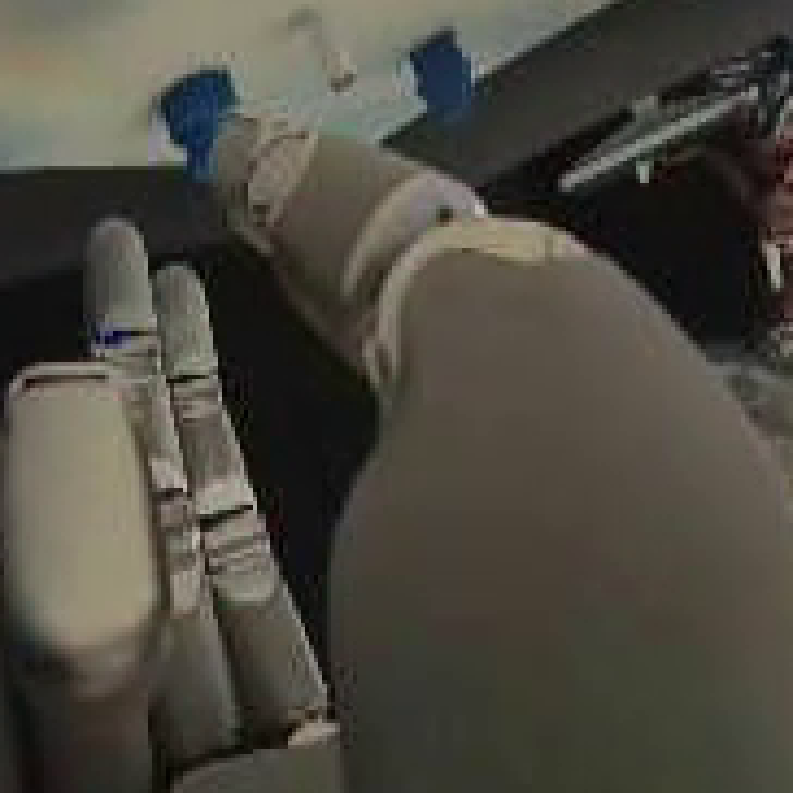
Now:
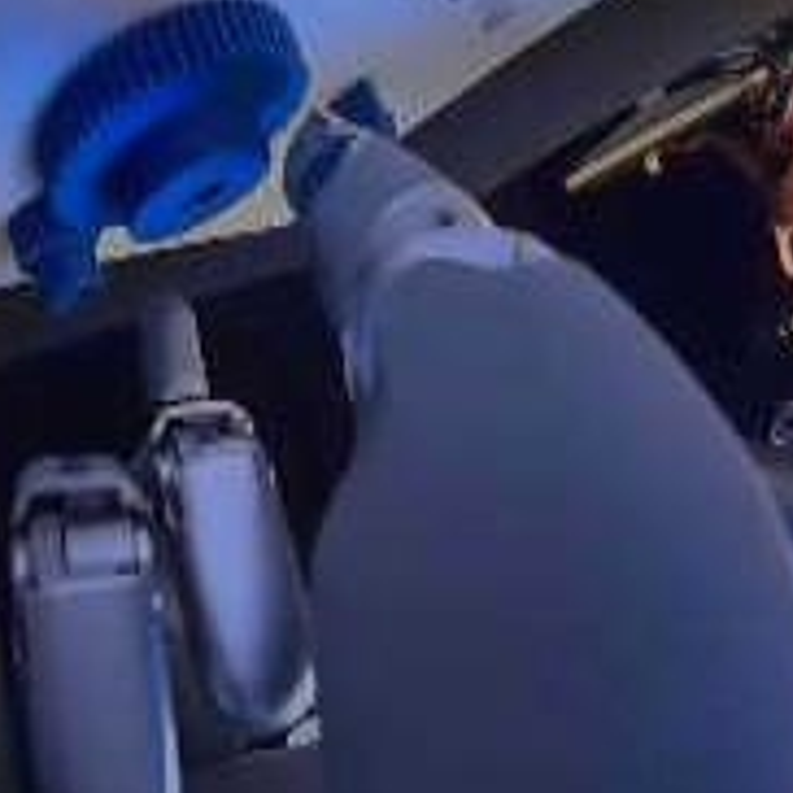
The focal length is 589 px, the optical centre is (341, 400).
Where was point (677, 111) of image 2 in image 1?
[673, 120]
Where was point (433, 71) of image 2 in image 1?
[510, 28]
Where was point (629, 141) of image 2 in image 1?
[627, 146]
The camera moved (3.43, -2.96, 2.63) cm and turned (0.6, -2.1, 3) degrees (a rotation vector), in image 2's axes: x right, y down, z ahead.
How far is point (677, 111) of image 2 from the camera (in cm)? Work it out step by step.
In image 1: (673, 120)
Lens distortion: too large to triangulate
Depth ≈ 125.7 cm
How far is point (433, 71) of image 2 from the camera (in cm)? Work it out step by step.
In image 1: (510, 28)
Lens distortion: too large to triangulate
Depth ≈ 19.6 cm
